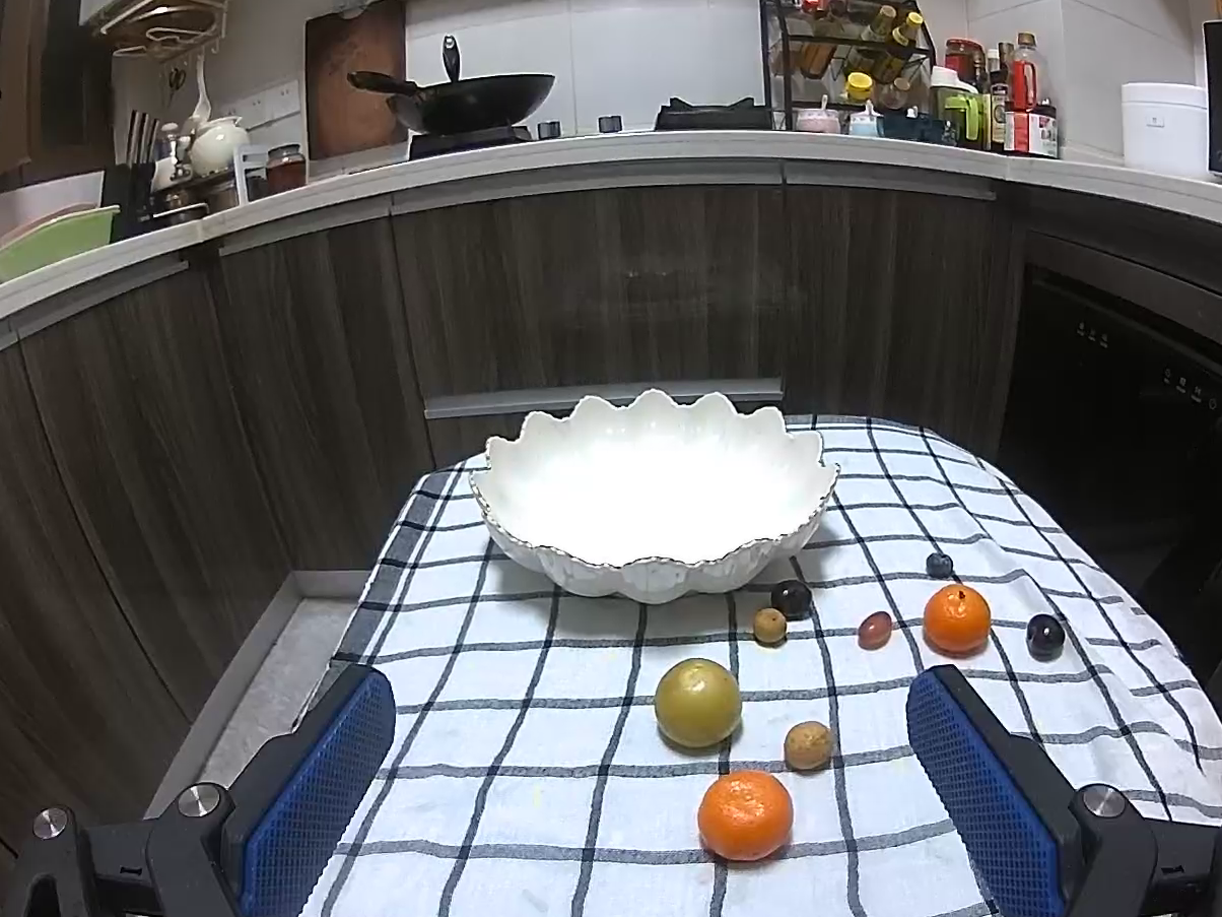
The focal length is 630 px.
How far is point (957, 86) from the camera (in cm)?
92.5
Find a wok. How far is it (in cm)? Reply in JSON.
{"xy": [466, 99], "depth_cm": 90.3}
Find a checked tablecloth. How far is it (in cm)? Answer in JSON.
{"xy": [557, 878], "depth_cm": 25.1}
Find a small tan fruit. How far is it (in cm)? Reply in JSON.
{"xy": [808, 743], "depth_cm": 29.5}
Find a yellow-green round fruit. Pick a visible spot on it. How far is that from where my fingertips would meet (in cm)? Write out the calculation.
Where the fingertips would meet: pixel (648, 655), depth: about 13.1 cm
Yellow-green round fruit: pixel (696, 703), depth: about 30.8 cm
Ahead = object depth - fingertip depth = 30.8 - 13.1 = 17.7 cm
Right of the fingertips: about 2.4 cm
Down from the fingertips: about 7.3 cm
Distance = sqrt(ahead^2 + right^2 + down^2) = sqrt(17.7^2 + 2.4^2 + 7.3^2) = 19.3 cm
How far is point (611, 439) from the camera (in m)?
0.60
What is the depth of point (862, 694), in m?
0.35
